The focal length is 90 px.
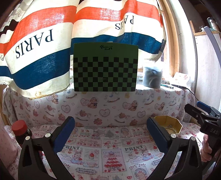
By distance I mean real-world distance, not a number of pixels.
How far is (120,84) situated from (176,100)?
27.7 cm

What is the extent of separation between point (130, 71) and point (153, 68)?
0.113 metres

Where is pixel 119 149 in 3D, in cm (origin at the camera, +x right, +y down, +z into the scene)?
(2.6, 15.5, 19.1)

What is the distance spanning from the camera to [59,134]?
0.065 m

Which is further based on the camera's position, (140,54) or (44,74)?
(140,54)

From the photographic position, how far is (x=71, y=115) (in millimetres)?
261

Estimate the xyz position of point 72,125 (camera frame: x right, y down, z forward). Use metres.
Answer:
(-0.049, 0.042, 0.096)

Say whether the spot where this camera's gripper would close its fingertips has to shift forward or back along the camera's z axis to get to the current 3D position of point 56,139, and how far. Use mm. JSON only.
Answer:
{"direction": "back", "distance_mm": 72}

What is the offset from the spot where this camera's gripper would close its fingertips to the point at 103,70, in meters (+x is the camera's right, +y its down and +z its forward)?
(-0.015, -0.090, 0.081)

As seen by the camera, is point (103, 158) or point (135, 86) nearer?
point (103, 158)

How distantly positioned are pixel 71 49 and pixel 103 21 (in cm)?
16.6

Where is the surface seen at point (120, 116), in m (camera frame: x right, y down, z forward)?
(0.036, 0.083, 0.284)

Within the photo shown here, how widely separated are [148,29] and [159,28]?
53 millimetres

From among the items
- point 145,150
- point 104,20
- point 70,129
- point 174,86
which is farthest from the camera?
point 174,86

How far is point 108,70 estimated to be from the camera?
0.695 ft

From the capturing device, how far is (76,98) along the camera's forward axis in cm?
24.8

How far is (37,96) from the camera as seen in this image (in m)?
0.185

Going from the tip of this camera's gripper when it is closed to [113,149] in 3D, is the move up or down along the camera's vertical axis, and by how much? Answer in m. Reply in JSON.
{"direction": "down", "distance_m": 0.119}

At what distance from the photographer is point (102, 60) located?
0.202m

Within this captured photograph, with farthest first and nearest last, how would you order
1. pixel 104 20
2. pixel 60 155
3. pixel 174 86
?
pixel 174 86 > pixel 104 20 > pixel 60 155

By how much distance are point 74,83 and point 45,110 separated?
0.589 feet

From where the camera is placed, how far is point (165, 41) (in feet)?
0.752

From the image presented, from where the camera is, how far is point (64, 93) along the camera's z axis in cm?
24.0

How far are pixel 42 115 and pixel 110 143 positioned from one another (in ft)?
0.910

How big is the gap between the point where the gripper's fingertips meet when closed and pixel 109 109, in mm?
142

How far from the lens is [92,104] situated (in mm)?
259
